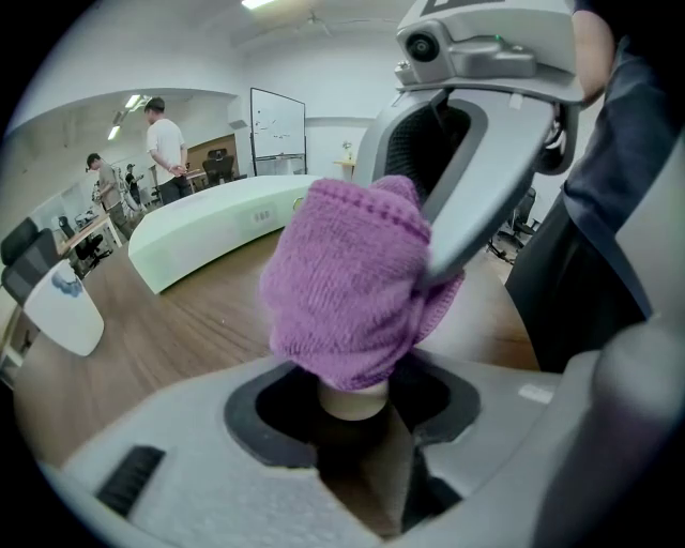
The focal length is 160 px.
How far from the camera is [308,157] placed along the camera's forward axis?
2671 millimetres

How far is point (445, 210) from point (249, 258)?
21.1cm

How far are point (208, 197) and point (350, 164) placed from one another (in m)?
2.538

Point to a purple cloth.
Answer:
(348,279)

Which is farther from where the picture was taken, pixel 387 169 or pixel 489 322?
pixel 489 322

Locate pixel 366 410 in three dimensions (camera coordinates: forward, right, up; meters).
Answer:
(0.053, 0.007, -0.057)

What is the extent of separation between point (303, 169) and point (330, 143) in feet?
2.262

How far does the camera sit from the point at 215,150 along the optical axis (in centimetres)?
171.1

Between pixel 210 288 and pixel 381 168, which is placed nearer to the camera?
pixel 381 168

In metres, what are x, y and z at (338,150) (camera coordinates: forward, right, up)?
(2.500, -0.171, 2.145)

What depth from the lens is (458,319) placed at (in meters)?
0.139

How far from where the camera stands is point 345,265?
0.164ft

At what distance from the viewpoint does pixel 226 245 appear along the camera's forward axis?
0.181m

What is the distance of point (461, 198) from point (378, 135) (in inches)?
3.06

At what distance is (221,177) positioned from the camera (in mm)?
2068

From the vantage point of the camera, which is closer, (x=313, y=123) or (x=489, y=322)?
(x=489, y=322)

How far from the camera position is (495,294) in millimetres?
167

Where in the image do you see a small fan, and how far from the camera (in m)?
(353, 401), 0.053 m

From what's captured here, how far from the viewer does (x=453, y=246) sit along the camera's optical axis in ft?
0.188
